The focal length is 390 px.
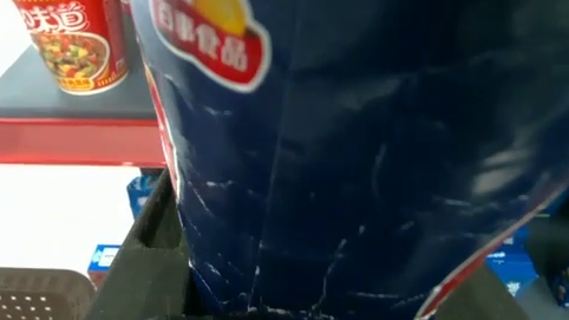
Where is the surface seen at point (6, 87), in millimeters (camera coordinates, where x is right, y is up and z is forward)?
(-241, 63, 322)

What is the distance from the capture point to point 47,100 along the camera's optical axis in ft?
1.008

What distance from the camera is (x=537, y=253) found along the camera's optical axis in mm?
703

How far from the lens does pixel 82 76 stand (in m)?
0.304

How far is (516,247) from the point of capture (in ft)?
1.885

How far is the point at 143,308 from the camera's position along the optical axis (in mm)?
67

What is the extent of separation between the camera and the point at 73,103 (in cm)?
30.6

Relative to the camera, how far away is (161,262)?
7.5cm

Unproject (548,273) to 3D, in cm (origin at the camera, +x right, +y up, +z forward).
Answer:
(43.1, -18.5, 68.5)

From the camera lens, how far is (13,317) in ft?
0.877

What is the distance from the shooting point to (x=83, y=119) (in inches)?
11.77
